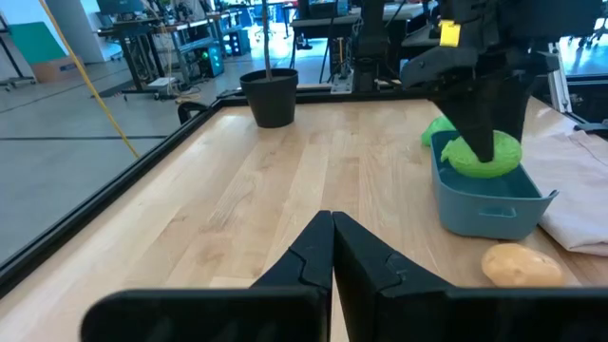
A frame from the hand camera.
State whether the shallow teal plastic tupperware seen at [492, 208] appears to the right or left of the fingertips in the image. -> Right
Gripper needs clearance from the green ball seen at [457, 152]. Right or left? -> Left
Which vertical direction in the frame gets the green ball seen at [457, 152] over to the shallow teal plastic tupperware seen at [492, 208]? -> Down
